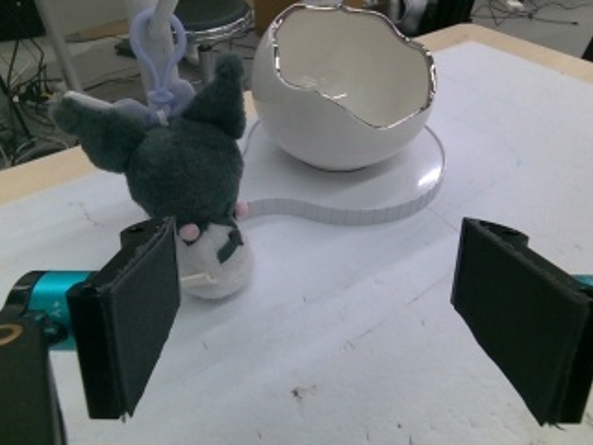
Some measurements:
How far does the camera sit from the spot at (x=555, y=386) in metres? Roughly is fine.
0.07 metres

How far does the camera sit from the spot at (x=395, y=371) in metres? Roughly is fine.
0.22 metres

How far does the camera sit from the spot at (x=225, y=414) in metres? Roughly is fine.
0.20 metres

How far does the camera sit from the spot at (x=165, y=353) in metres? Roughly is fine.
0.22 metres

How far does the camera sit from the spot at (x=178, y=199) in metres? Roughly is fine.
0.20 metres

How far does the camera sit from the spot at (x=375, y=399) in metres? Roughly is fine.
0.21 metres

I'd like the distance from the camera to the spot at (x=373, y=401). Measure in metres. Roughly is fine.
0.20 metres

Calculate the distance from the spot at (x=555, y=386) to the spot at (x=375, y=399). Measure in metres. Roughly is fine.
0.15 metres

